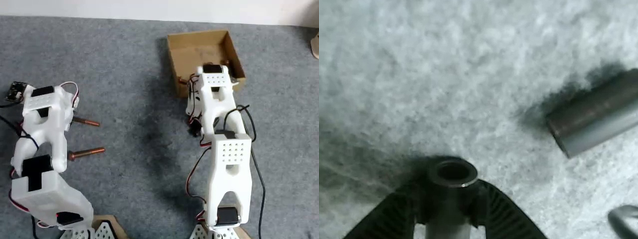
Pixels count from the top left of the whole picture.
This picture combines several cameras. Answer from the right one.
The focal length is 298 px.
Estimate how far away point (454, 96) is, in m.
0.094
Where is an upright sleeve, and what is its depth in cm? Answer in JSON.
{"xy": [447, 237], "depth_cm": 10.8}
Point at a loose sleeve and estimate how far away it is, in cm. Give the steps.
Pixel: (605, 111)
Endpoints: (593, 88), (618, 134)
Size in pixels = √((618 - 593)² + (134 - 88)²) = 52 px
Actual size ≈ 1.7 cm
Distance = focal length × actual size / size in pixels = 298 × 1.7 / 52 = 9.7 cm
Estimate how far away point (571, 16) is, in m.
0.087
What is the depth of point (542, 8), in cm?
8.3
